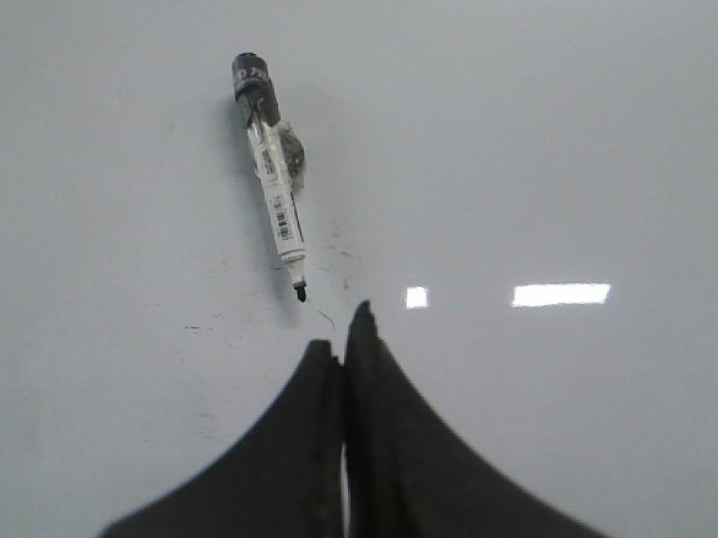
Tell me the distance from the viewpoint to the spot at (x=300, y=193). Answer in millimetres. 344
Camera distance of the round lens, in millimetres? no round lens visible
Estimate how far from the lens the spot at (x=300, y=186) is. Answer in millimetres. 341
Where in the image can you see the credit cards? no credit cards in view
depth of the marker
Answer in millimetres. 318
